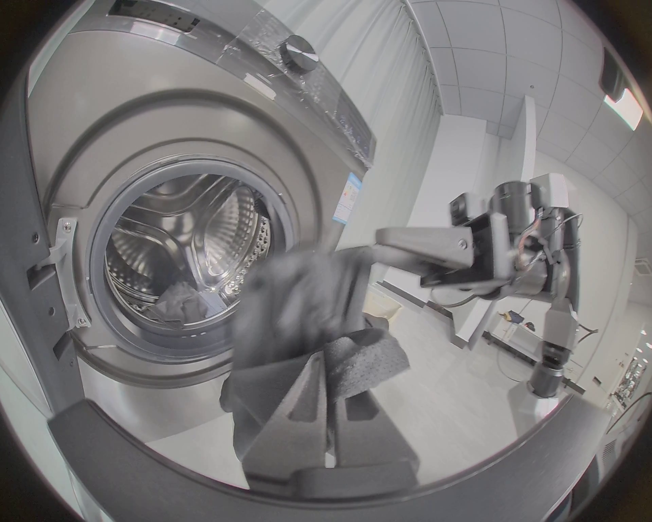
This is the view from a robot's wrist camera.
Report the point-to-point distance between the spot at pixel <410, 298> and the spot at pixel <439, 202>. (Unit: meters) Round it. approx. 1.40m
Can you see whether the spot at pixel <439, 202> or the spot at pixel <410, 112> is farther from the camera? the spot at pixel <439, 202>
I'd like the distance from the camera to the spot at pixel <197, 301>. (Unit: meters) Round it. approx. 0.37m
